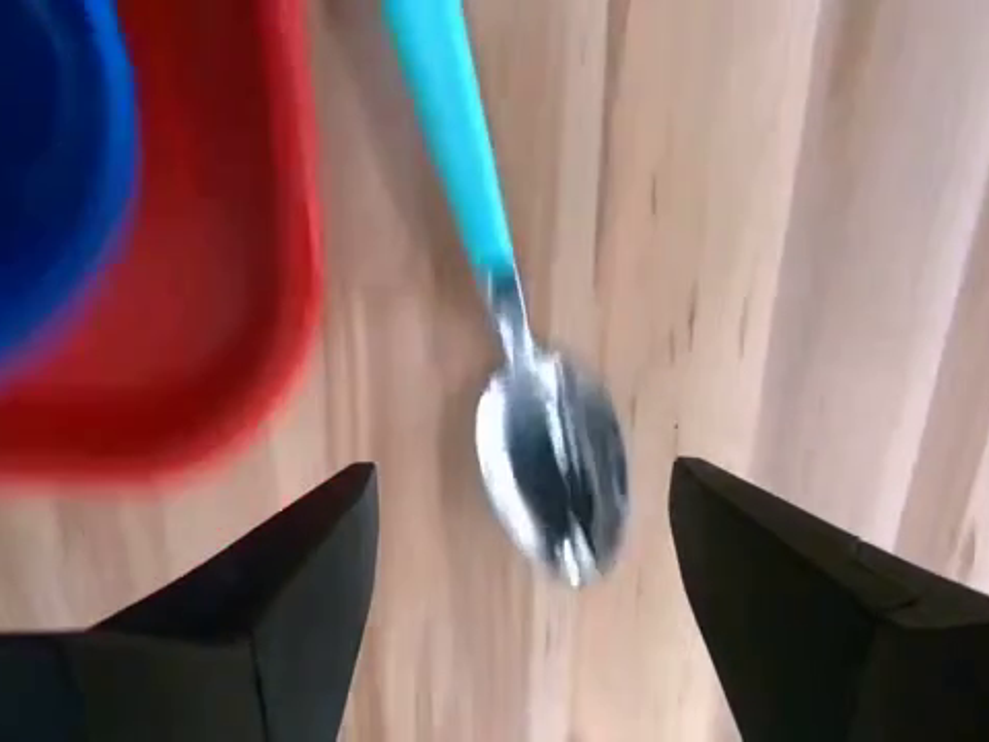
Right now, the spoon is 7 cm from the gripper tips.
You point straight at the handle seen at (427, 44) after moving 2 cm left and 7 cm up.
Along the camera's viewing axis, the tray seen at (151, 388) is 18 cm out.
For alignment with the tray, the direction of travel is left.
